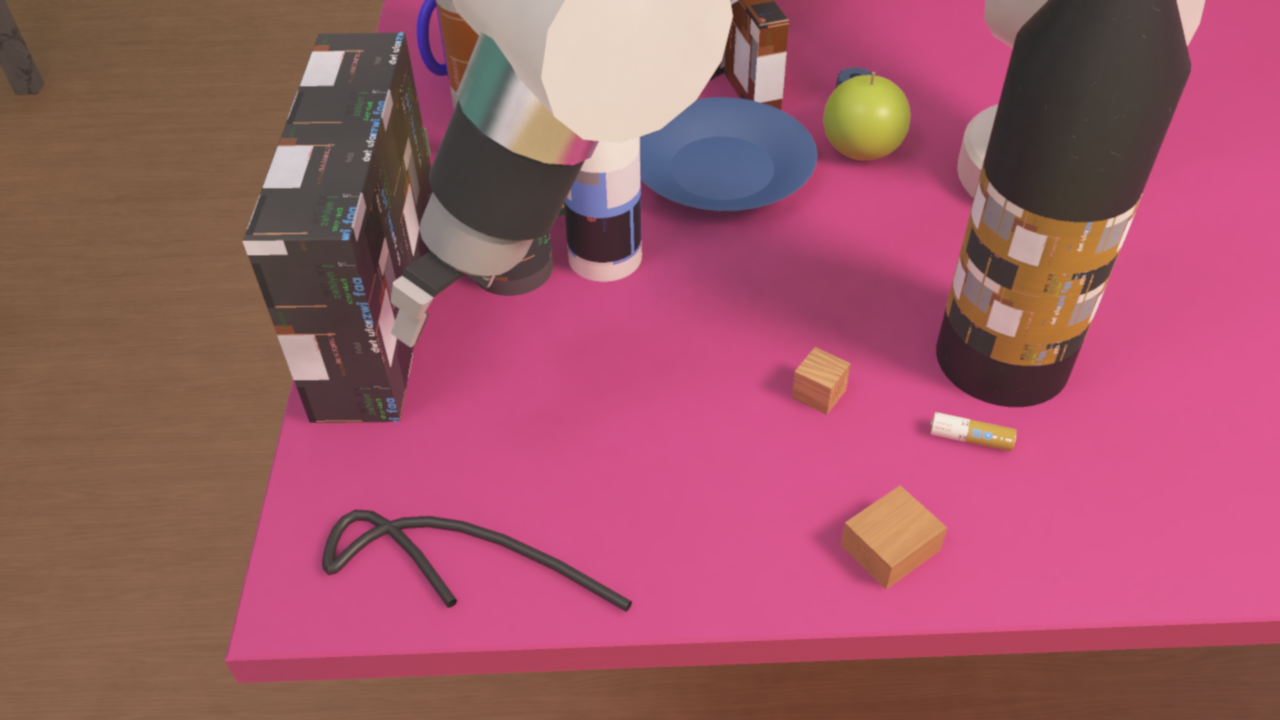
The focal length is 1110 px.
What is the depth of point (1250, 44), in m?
1.004
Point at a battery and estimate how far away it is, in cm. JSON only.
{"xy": [973, 431], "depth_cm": 68.9}
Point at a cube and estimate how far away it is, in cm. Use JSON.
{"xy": [820, 380], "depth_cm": 70.2}
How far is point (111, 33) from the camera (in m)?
2.707
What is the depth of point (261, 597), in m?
0.632
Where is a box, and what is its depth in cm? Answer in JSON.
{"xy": [757, 51], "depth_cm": 89.0}
